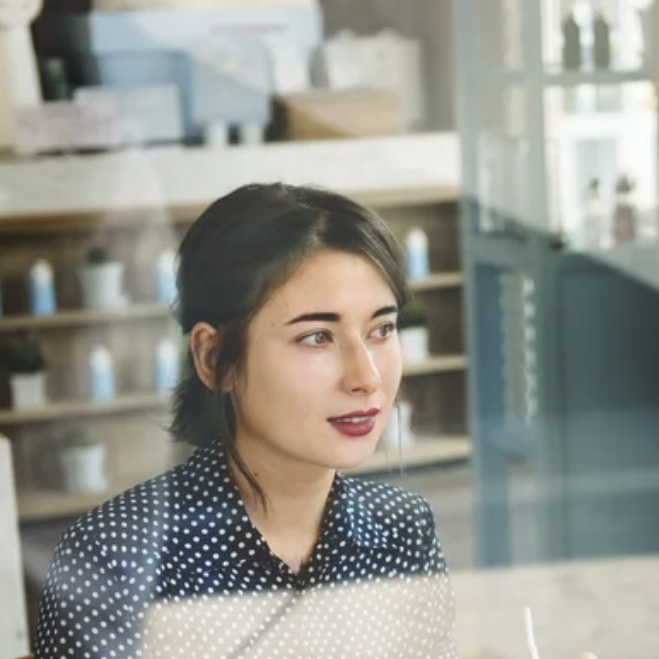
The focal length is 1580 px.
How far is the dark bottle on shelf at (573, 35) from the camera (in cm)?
255.9
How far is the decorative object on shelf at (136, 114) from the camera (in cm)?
182.7
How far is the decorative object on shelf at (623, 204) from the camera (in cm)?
271.3
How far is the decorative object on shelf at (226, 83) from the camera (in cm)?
185.1
